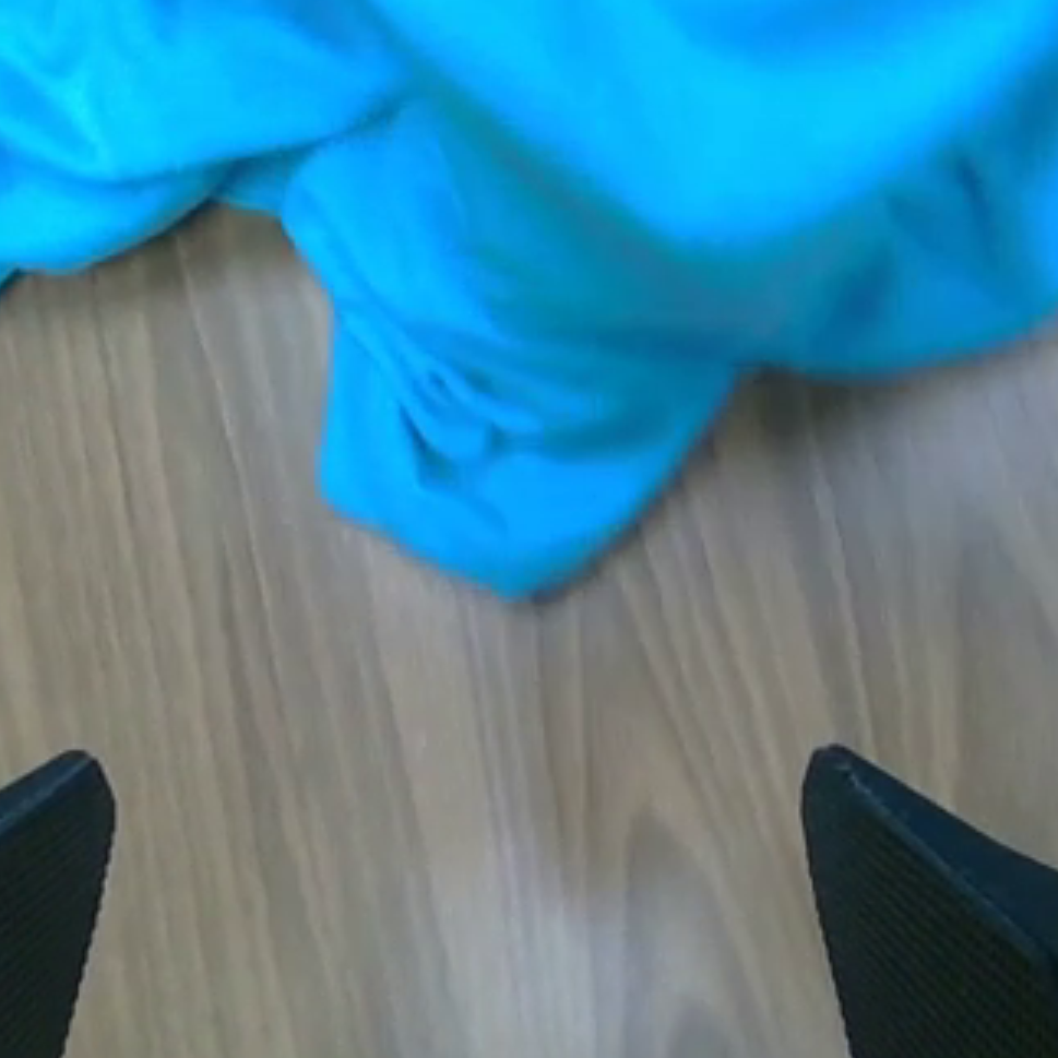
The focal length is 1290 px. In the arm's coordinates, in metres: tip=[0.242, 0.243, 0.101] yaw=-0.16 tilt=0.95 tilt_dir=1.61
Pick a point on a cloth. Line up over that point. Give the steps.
Cloth: pixel (627, 113)
Going straight down, the gripper lands at: (594, 740)
Error right in the picture ≈ 0.022 m
Error up in the picture ≈ 0.077 m
Picture right, in the arm's axes = (cos(yaw), sin(yaw)) = (cos(-0.16), sin(-0.16)) = (0.987, -0.159)
Picture up, in the arm's axes = (-sin(yaw), cos(yaw)) = (0.159, 0.987)
Move = error right · picture right + error up · picture up = 0.022 · (0.987, -0.159) + 0.077 · (0.159, 0.987) = (0.034, 0.073) m
New position = tip + move = (0.242, 0.243) + (0.034, 0.073) = (0.276, 0.316) m
Distance to move = √(0.034² + 0.073²) = 0.081 m
Lined up to begin with (within 0.02 m)? 0.081 ≥ 0.02, so no
